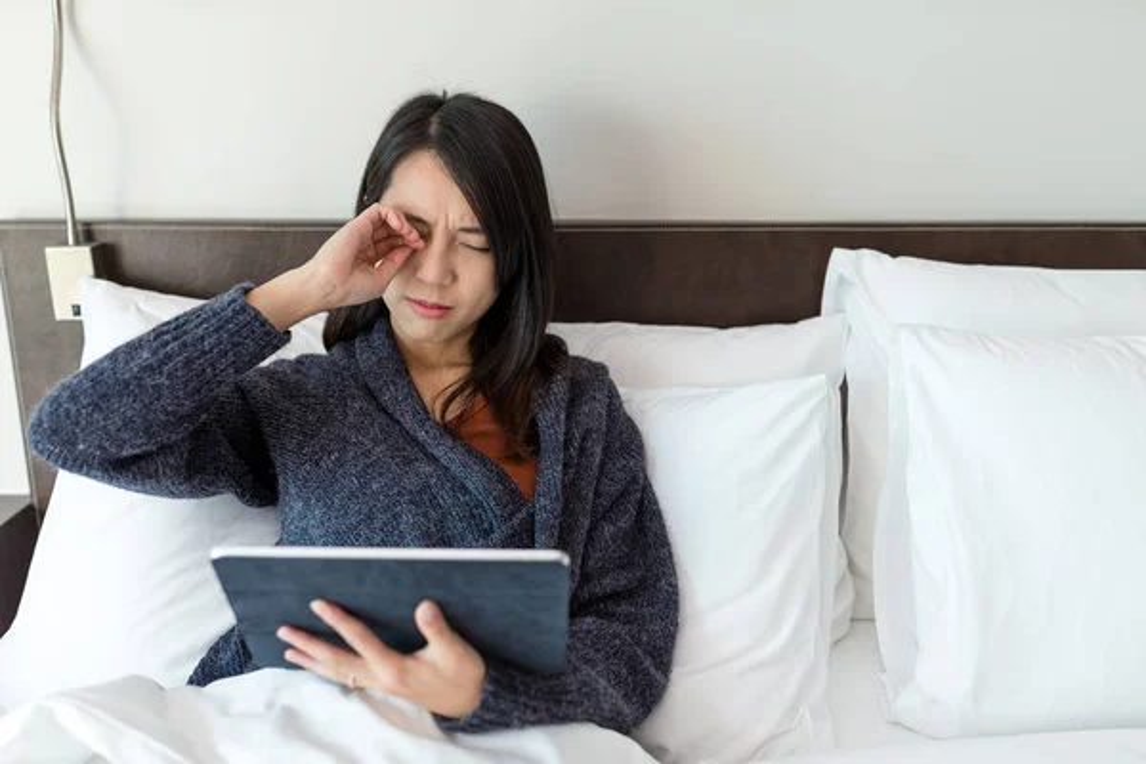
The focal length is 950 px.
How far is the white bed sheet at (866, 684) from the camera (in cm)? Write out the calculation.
Endpoints: (867, 620), (867, 747)
Physical size ≈ 17.2 cm
Apparent size = 747 − 620 = 127 px
Distance = focal length × physical size / apparent size = 950 × 17.2 / 127 = 128.7 cm
